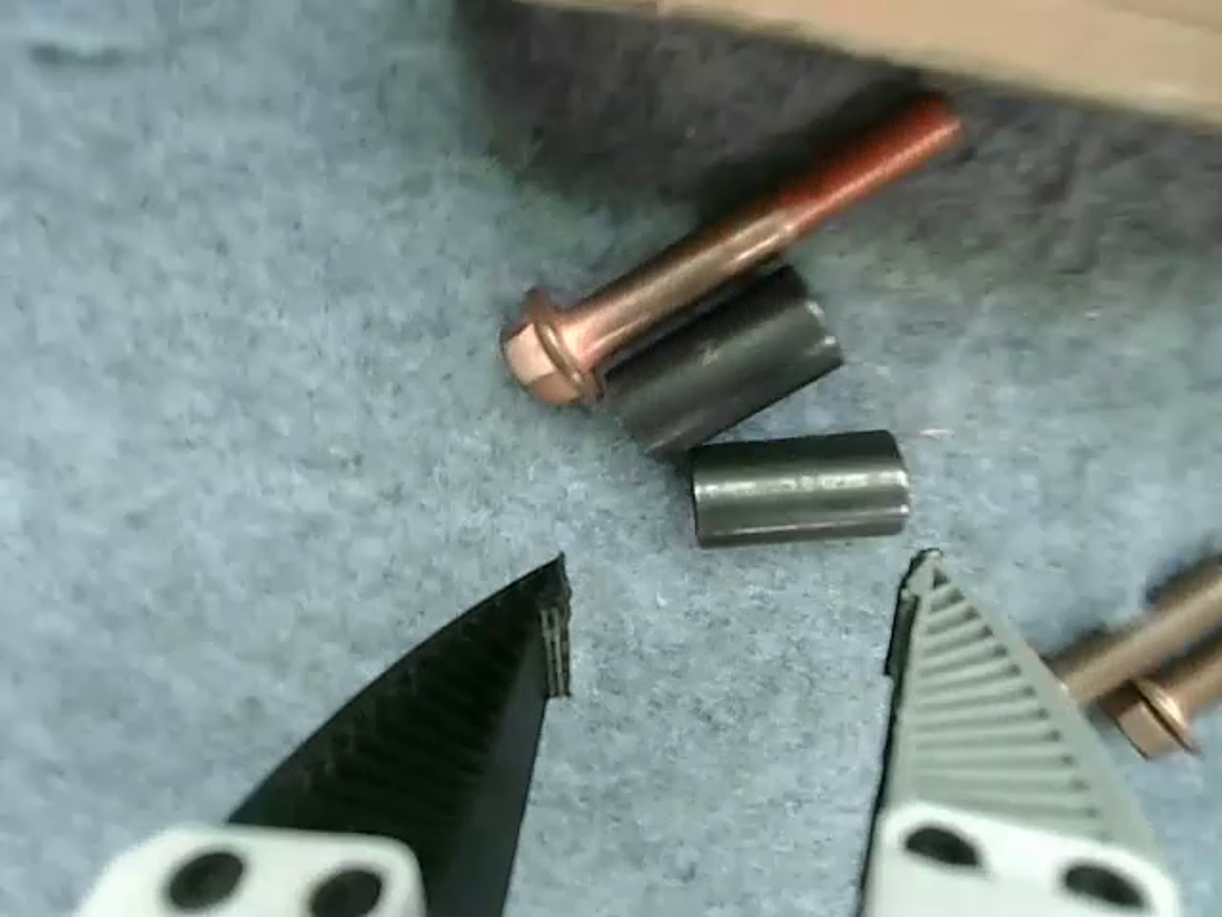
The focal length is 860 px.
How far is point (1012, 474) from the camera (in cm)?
15.2
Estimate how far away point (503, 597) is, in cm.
12.2
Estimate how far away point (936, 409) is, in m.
0.15
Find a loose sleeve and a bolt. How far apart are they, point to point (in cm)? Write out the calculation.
Loose sleeve: pixel (797, 488), depth ≈ 14.1 cm
Bolt: pixel (737, 247), depth ≈ 12.9 cm
Gap in the image plane ≈ 3.8 cm
Depth gap = 14.1 - 12.9 = 1.2 cm
Total distance = √(gap in the image plane² + depth gap²) = √(3.8² + 1.2²) = 4.0 cm
